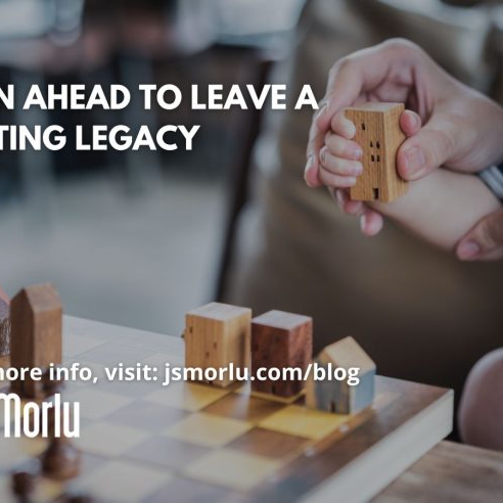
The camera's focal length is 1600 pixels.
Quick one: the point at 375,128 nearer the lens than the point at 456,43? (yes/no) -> Yes.
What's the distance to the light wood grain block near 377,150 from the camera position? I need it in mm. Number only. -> 967
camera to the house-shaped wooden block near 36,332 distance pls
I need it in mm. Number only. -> 903
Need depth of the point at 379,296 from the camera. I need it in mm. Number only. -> 1281
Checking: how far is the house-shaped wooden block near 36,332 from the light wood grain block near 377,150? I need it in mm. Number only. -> 236
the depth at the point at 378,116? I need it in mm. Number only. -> 949
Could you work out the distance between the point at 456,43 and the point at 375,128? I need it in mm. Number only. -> 350
